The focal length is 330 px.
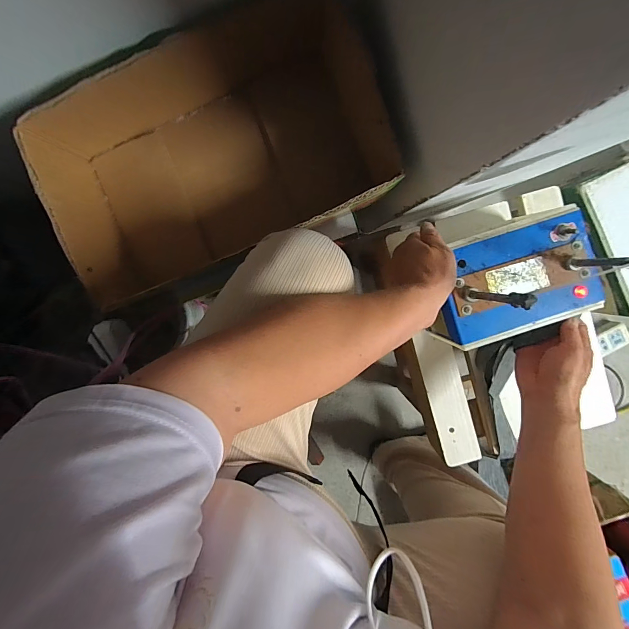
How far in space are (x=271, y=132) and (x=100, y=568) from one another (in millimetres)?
478

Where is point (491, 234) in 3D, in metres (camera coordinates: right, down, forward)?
(0.203, -0.096, 0.383)

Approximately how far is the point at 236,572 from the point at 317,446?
2.194 feet

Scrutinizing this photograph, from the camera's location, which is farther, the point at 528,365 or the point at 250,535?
the point at 528,365

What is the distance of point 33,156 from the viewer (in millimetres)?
347

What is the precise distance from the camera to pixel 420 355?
0.519 m

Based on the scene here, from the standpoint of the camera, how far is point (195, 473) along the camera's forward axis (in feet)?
0.558

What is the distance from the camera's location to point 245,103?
0.432 meters

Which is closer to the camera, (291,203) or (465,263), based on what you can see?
(465,263)

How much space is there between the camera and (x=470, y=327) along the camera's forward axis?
393 millimetres

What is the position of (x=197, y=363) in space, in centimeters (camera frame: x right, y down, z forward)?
(-7.5, 2.9, 20.7)

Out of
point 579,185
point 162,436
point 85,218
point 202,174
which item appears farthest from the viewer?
point 579,185

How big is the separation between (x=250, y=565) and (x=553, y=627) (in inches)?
12.19

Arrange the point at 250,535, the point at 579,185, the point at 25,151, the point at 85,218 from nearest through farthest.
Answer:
the point at 250,535, the point at 25,151, the point at 85,218, the point at 579,185

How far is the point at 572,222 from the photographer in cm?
37.9

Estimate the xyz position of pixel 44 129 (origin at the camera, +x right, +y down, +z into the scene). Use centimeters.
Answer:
(-32.7, -22.6, 35.9)

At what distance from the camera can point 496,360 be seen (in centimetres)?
51.0

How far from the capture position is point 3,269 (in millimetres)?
591

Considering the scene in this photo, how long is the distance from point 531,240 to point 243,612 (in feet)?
1.387

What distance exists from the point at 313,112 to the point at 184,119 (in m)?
0.188

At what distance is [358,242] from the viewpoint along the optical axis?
0.488 m

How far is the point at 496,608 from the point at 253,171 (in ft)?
1.895

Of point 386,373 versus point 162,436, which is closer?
point 162,436
